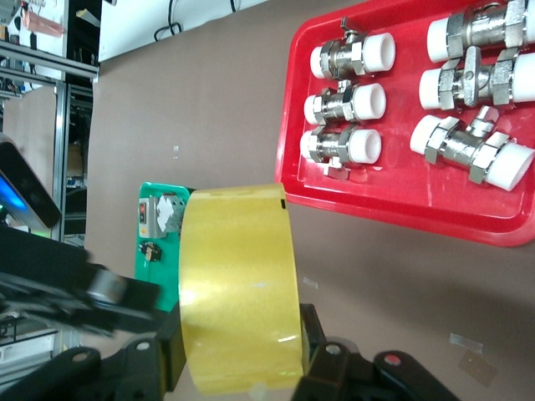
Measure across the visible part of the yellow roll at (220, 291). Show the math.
Real span ≈ 5.0 cm
Edges: (178, 295), (297, 284)
Span in the image = √((297 - 178)² + (295 - 284)²) = 120 px
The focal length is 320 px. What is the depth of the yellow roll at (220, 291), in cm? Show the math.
Distance from the camera = focal length × real span / span in the image = 320 × 5.0 / 120 = 13.3 cm
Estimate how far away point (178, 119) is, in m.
0.77
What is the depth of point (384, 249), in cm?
40.6
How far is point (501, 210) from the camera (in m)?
0.31
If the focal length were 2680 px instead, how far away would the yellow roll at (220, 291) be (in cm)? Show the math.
Distance from the camera = focal length × real span / span in the image = 2680 × 5.0 / 120 = 111.7 cm
